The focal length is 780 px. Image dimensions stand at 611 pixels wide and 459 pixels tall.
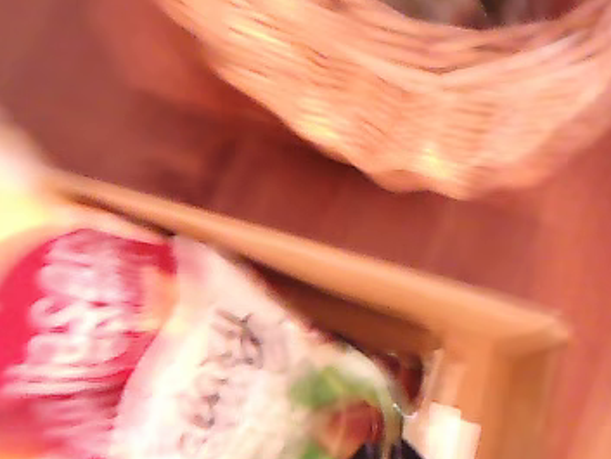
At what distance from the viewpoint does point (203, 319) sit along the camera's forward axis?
0.900 ft

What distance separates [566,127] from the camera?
29.4 centimetres

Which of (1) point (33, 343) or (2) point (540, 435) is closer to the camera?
(1) point (33, 343)

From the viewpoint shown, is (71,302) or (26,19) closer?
(71,302)

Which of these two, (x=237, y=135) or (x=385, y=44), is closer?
(x=385, y=44)

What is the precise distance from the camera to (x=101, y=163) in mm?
339

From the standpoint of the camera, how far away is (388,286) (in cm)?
28.4

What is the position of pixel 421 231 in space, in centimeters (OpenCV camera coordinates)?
(5.2, 0.1, 34.8)

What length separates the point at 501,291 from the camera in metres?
0.346

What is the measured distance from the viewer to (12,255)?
251mm

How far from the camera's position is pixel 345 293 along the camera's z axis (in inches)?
12.84

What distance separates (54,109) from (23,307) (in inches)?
4.64

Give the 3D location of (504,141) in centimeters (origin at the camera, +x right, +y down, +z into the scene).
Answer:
(7.2, -3.2, 28.3)

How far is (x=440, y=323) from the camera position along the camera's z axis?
31.9 centimetres

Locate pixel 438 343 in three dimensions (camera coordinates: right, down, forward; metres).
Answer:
(0.058, 0.050, 0.338)

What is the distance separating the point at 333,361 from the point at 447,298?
0.051m

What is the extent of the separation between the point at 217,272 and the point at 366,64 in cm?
9.3

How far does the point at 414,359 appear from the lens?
12.79 inches

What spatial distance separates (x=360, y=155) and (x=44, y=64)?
0.142m

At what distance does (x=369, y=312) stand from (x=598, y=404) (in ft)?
0.367

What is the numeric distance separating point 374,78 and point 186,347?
0.109m
